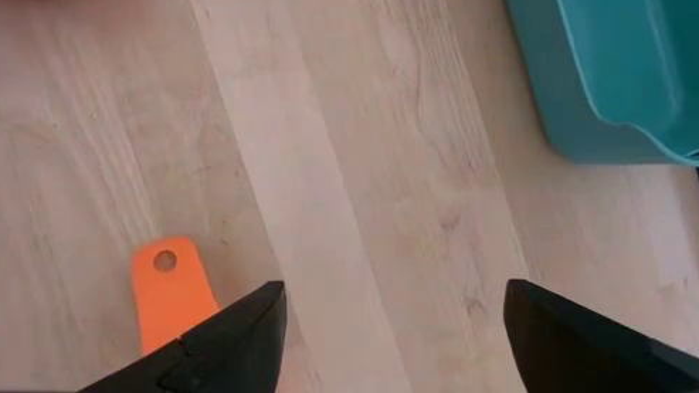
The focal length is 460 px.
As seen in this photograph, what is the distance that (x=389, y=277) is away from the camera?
252 millimetres

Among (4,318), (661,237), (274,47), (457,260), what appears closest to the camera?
(4,318)

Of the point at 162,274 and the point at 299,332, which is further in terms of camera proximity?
the point at 299,332

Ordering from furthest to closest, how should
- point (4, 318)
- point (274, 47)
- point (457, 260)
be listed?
point (457, 260) → point (274, 47) → point (4, 318)

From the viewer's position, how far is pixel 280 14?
24.7cm

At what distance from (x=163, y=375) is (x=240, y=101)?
192mm

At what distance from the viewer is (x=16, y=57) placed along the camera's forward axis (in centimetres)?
20.8

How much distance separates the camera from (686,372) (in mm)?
62

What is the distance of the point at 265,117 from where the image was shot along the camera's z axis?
240mm

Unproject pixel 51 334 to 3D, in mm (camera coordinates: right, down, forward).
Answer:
(-134, 62, 202)

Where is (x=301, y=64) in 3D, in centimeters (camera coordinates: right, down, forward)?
(-2.6, -7.0, 24.8)

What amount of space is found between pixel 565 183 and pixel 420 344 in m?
0.138

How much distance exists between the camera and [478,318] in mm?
266

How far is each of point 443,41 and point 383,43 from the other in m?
0.038

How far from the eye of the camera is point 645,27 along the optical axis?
31.9 cm

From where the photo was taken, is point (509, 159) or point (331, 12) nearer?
point (331, 12)

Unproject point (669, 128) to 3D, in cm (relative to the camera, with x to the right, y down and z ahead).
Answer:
(21.3, -4.5, 30.5)

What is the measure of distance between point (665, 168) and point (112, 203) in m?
0.347

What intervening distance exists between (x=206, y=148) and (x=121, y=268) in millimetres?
70

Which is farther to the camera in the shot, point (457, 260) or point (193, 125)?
point (457, 260)

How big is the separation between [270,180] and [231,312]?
0.512 feet

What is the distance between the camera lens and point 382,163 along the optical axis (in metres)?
0.257

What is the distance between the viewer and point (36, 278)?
0.664 feet
